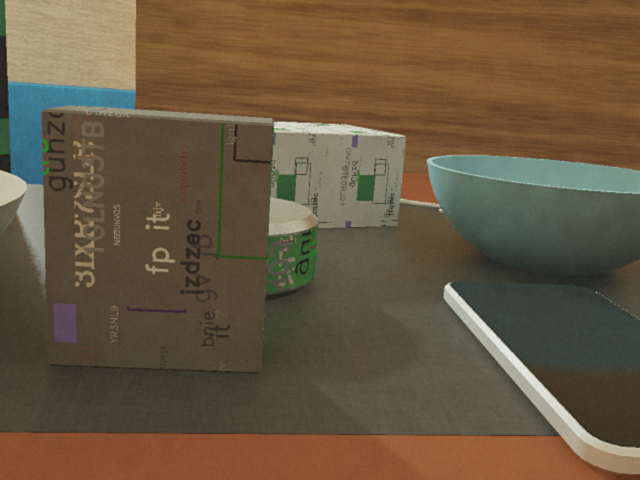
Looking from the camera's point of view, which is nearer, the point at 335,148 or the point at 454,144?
the point at 335,148

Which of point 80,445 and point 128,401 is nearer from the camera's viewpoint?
point 80,445

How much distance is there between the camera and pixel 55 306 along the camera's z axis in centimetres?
21.8

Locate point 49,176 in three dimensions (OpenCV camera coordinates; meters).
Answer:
(-0.083, -0.019, 0.209)

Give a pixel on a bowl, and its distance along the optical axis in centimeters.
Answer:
(542, 212), 33.9 centimeters

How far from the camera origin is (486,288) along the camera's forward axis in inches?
12.47

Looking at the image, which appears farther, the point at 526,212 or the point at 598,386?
the point at 526,212

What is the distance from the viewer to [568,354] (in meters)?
0.242

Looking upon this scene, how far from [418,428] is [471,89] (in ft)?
2.425

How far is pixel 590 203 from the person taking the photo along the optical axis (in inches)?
13.00

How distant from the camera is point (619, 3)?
85.7cm

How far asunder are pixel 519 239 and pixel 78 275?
0.229m

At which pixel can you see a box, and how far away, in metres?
[155, 238], 0.215 metres

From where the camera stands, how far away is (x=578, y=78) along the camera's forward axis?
0.877m

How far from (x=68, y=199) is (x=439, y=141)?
72.7cm

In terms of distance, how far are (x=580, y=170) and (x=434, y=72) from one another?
0.440m

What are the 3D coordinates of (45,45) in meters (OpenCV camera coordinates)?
(-1.613, -1.143, 4.009)

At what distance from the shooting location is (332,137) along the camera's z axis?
1.463 feet

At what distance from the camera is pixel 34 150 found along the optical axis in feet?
8.672
